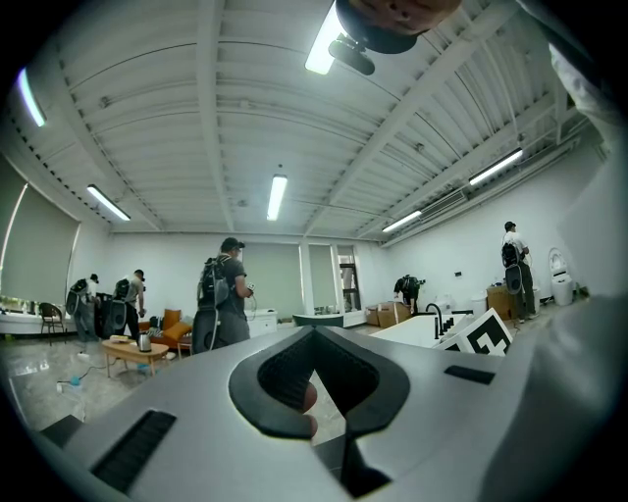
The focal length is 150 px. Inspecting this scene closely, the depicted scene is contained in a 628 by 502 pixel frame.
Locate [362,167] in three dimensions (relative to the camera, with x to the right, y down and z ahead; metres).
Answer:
(0.685, -1.189, 1.853)

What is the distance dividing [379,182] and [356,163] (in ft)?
2.693

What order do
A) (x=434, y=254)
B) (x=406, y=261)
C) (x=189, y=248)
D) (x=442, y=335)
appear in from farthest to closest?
(x=406, y=261)
(x=434, y=254)
(x=189, y=248)
(x=442, y=335)

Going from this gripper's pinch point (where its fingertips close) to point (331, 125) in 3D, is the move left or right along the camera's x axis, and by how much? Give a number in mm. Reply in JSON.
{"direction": "right", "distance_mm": 196}

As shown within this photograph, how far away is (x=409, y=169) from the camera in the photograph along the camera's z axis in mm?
2072

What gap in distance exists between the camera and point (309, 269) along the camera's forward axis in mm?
4062

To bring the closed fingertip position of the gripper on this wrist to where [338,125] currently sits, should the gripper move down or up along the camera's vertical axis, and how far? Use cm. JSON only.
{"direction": "up", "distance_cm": 153.6}

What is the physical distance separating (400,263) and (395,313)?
6.699 ft

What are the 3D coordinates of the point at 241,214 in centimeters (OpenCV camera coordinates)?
(-159.1, -84.0, 305.3)

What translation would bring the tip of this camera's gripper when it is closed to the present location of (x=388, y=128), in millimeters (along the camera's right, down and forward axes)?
(842, -1462, 1187)

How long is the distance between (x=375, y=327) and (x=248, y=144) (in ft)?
15.512

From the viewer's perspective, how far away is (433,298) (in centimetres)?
351.7

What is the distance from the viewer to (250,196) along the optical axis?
213.9 centimetres

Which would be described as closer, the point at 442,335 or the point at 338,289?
the point at 442,335

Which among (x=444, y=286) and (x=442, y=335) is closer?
(x=442, y=335)

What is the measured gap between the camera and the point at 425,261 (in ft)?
12.468

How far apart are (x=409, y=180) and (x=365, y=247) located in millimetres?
2890

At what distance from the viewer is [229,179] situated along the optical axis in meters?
2.031

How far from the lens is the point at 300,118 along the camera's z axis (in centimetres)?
129.4

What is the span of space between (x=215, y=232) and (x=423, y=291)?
6.087 metres

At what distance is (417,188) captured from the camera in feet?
8.445

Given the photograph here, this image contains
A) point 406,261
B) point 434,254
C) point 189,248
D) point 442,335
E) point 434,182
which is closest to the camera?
point 442,335

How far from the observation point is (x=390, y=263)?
5.052 m

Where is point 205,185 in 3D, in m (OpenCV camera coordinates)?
(-1.806, -1.110, 2.039)

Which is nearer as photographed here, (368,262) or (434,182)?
(434,182)

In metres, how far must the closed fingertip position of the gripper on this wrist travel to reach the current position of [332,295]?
4.336

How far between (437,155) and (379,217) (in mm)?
2063
